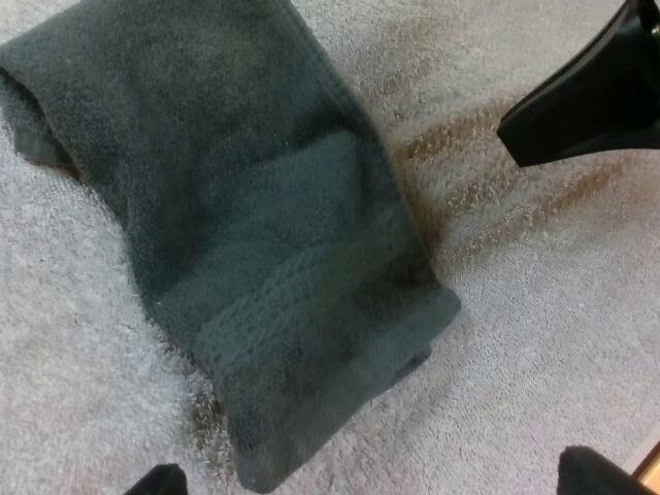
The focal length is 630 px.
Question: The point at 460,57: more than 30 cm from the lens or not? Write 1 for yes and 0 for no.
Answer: 1

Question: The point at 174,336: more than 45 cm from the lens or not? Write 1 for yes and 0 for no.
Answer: 0

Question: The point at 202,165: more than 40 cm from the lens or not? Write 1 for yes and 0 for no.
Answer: 0

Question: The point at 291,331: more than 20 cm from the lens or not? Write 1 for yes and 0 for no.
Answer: 1

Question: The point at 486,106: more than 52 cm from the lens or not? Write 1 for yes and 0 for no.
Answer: 0

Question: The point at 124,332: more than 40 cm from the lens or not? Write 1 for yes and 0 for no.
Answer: 0

